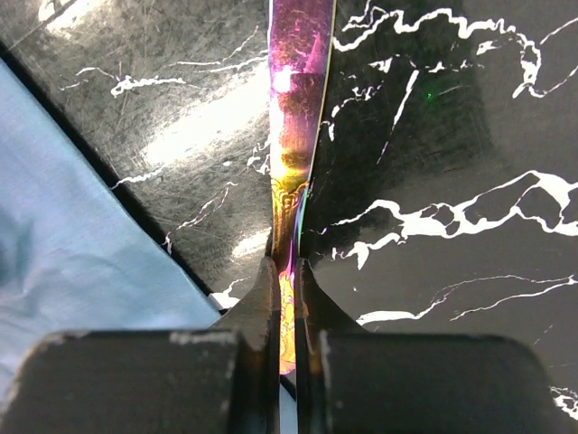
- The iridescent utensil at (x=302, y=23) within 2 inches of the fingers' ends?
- Nope.
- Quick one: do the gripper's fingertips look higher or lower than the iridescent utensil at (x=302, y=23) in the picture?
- Lower.
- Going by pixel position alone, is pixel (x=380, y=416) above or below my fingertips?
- Below.
